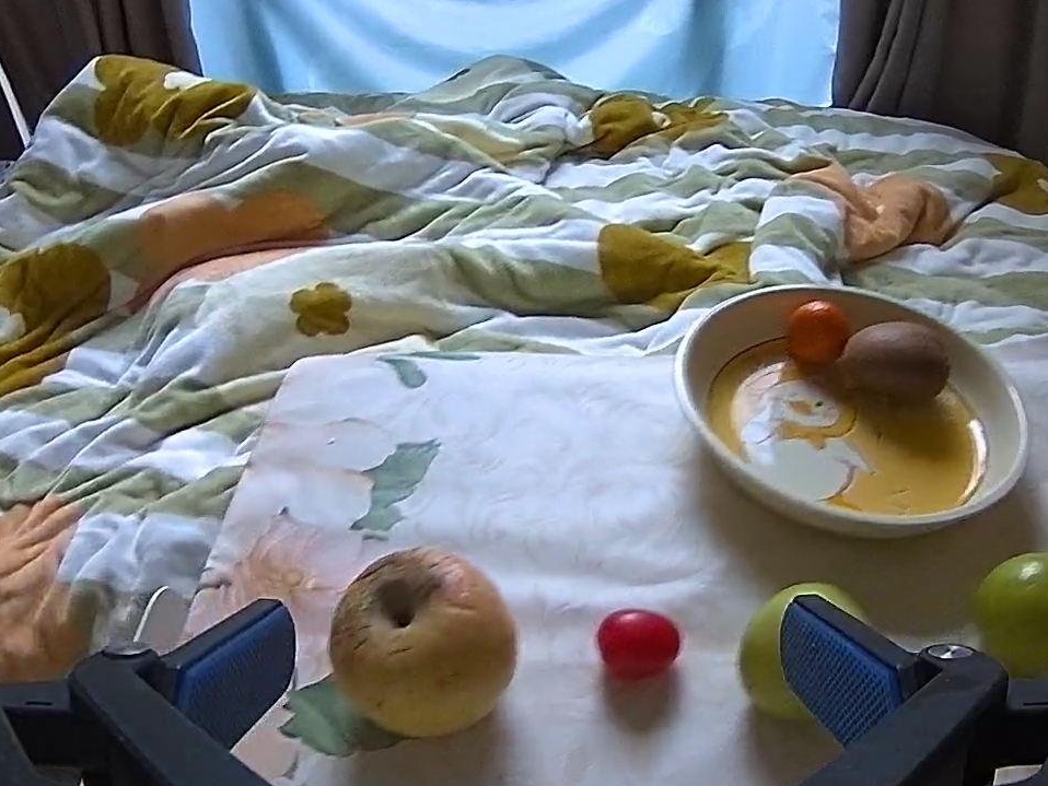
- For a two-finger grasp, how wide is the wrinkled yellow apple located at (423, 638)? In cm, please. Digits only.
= 7.0
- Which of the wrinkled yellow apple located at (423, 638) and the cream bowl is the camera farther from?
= cream bowl
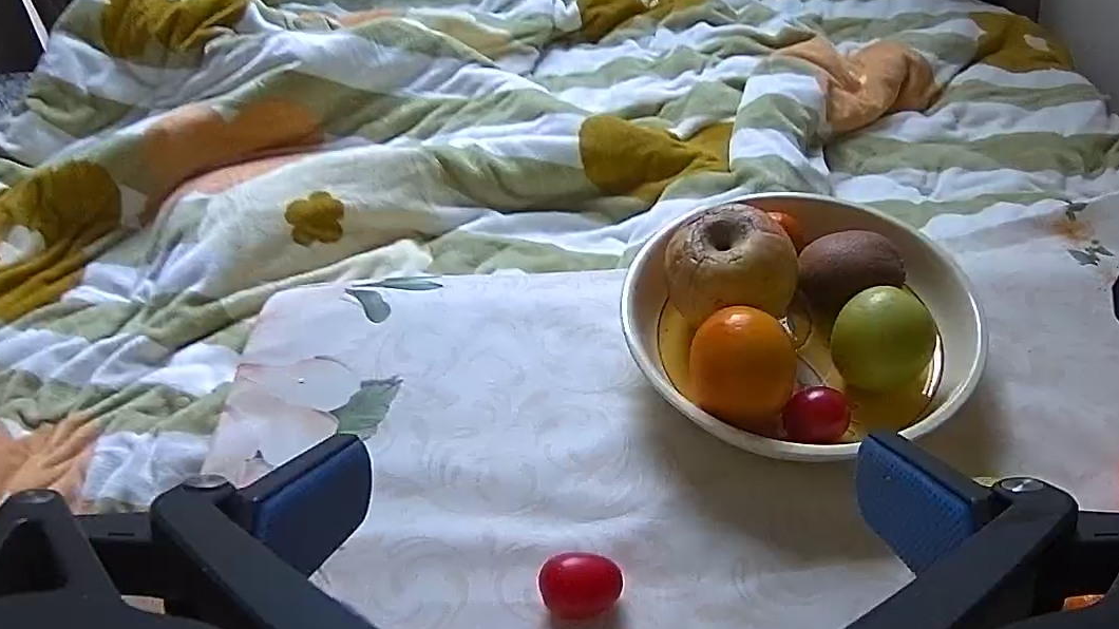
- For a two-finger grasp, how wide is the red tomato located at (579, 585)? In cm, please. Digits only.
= 3.4
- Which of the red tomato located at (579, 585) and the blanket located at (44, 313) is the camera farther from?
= blanket
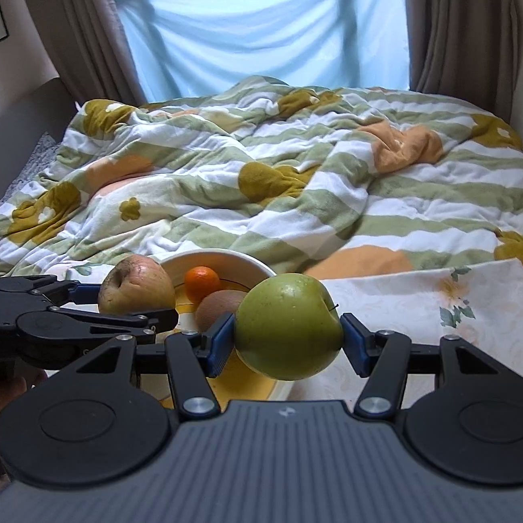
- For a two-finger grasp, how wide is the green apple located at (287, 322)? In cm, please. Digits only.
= 4.5
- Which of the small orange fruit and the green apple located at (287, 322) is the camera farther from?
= small orange fruit
